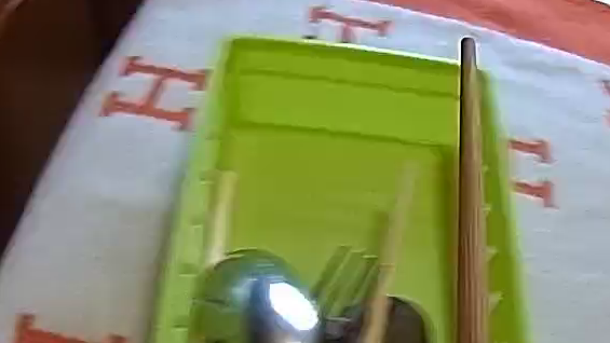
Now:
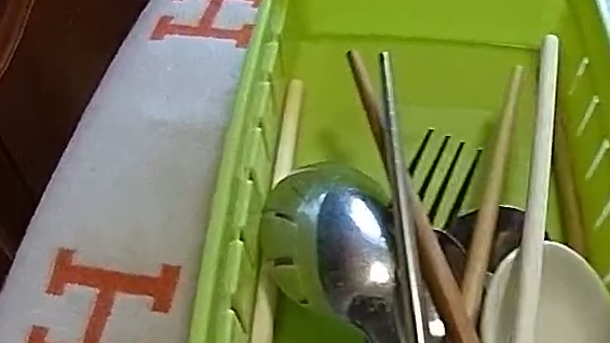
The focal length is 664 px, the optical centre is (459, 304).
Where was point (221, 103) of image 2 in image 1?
[165, 185]
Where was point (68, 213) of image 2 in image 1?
[27, 280]
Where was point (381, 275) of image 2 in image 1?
out of view
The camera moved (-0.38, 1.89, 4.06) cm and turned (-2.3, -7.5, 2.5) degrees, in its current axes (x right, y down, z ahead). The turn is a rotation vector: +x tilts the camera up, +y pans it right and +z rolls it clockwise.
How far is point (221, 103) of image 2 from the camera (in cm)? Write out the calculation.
Match in image 1: (165, 185)
Lens distortion: too large to triangulate
Estimated depth ≈ 22.9 cm
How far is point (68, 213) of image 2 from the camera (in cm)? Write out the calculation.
Match in image 1: (27, 280)
Lens distortion: too large to triangulate
Estimated depth ≈ 19.8 cm
